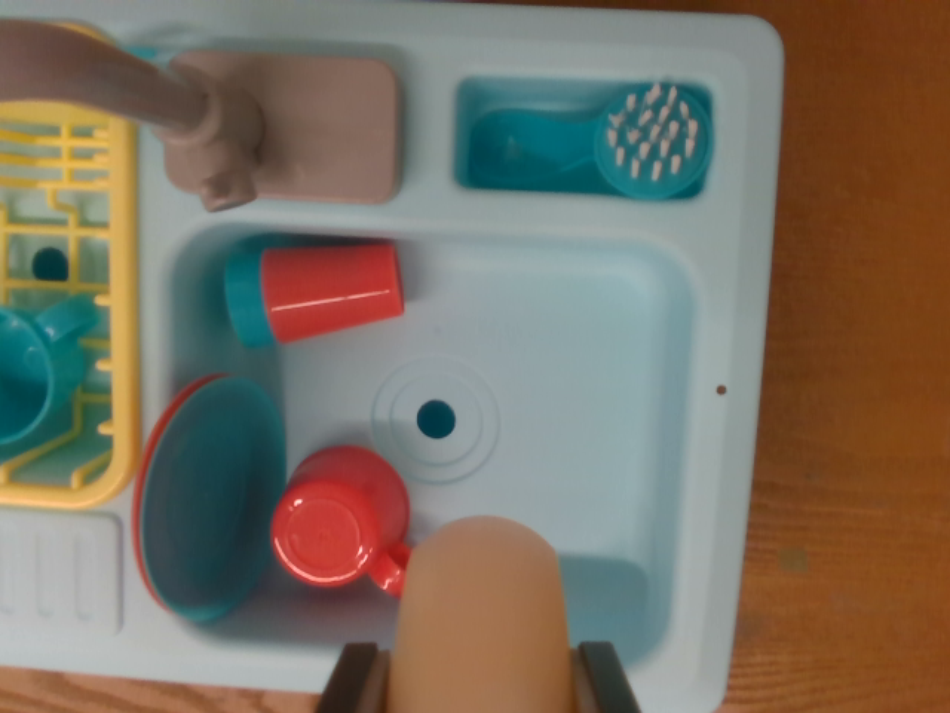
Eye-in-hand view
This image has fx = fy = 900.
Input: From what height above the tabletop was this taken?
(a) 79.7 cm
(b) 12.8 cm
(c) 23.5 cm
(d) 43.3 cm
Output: (d)
